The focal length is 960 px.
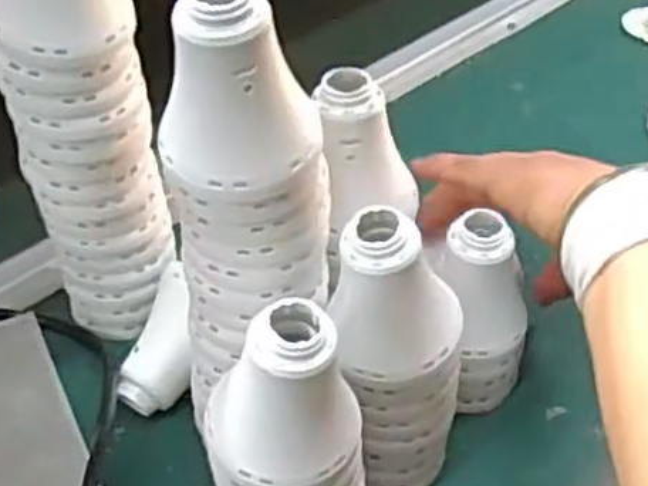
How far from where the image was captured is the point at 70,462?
0.462 meters

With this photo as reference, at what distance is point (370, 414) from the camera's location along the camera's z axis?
459 mm

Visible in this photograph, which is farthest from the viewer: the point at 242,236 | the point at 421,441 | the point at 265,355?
the point at 421,441

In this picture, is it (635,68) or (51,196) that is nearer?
(51,196)

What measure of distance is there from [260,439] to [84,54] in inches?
7.74

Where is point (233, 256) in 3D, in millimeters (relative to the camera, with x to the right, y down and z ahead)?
(-39, 6, 419)

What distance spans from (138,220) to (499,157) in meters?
0.202

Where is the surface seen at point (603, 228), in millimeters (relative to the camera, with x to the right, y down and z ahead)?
(132, -7, 447)

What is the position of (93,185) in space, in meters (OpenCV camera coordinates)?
(-0.119, -0.030, 0.510)

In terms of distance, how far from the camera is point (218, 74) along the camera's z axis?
1.156 feet

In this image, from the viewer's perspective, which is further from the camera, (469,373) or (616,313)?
(469,373)

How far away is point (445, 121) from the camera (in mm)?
724

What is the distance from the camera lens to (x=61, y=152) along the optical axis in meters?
0.491

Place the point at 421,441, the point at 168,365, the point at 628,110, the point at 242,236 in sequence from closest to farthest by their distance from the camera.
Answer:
the point at 242,236, the point at 421,441, the point at 168,365, the point at 628,110

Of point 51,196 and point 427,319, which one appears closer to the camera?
point 427,319

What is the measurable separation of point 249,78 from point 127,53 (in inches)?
5.46

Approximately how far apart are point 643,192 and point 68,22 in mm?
276

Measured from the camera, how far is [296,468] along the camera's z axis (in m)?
0.390

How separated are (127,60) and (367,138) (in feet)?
0.409

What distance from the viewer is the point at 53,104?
0.468 meters

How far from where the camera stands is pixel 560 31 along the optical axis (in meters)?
0.834

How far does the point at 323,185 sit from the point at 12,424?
0.202m

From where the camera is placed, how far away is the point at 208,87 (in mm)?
356
